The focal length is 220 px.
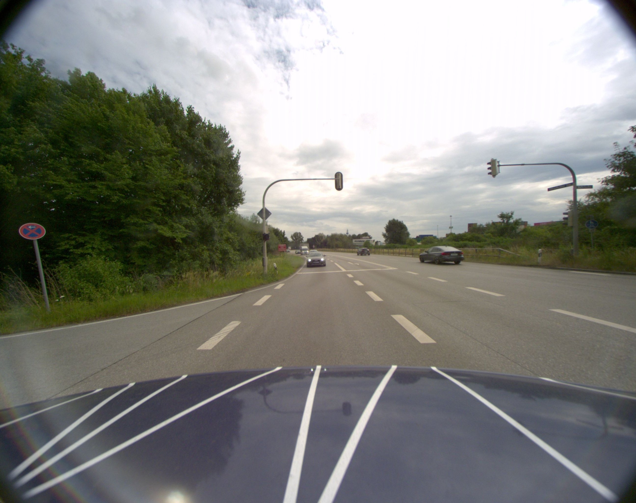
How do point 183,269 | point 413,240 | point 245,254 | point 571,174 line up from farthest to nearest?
point 413,240
point 245,254
point 571,174
point 183,269

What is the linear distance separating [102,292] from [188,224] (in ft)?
15.0

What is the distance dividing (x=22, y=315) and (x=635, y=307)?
15830 millimetres

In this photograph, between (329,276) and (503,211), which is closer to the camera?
(329,276)

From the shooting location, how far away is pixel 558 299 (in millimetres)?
6379

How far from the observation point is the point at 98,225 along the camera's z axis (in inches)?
358

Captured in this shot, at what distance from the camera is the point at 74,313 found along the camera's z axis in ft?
18.9

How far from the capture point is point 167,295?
25.4ft

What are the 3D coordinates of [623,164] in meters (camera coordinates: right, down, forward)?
(17.67, -5.20, 12.98)

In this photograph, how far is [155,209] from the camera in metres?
11.1

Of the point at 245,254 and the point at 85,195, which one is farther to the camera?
the point at 245,254

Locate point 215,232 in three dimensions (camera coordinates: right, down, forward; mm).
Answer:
(-5480, -1134, 11763)

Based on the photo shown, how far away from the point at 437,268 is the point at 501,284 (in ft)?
22.3

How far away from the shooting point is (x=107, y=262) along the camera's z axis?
30.0ft

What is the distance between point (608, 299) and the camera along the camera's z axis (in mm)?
6174

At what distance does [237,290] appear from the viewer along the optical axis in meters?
9.32

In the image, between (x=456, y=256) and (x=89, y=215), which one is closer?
(x=89, y=215)

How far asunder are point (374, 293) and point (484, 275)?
288 inches

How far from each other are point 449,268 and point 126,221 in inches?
708

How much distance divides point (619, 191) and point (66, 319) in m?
27.3

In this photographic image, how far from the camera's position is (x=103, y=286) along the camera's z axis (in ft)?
23.7

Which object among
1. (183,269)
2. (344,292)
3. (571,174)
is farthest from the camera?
(571,174)

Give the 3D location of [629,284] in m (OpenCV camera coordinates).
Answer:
(11.38, 1.12, 8.20)
